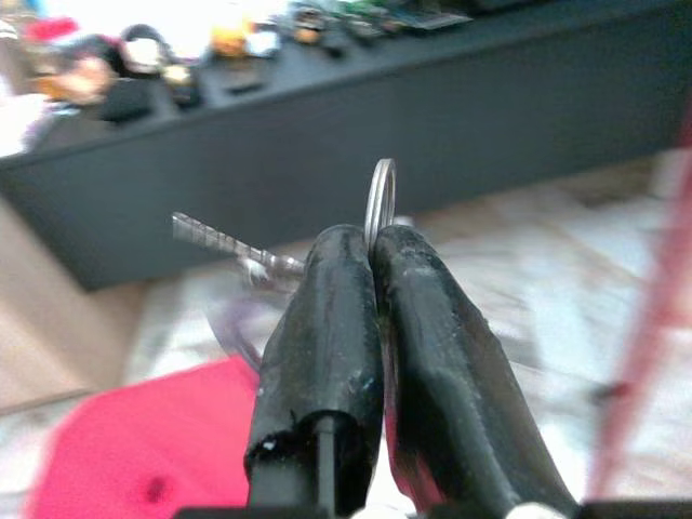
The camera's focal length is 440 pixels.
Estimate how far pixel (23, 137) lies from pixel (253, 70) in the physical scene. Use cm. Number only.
45.3
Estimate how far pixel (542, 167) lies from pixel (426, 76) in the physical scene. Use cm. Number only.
36.2
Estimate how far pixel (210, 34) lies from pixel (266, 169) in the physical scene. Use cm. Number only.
38.4
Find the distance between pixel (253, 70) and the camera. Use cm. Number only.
86.9
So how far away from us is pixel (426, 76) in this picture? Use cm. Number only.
82.2
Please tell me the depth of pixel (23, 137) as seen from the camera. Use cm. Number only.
81.9
